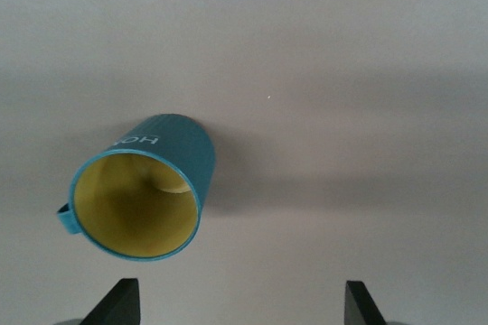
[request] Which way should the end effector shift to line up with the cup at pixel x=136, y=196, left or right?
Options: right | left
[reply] left
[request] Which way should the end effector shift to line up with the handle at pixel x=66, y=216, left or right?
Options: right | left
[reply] left
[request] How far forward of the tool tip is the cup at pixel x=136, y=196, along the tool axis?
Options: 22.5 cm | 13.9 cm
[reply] 13.9 cm
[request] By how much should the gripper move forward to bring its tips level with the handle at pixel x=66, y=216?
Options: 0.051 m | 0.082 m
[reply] 0.082 m
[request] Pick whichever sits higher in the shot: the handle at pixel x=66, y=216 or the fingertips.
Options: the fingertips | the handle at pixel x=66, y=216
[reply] the handle at pixel x=66, y=216
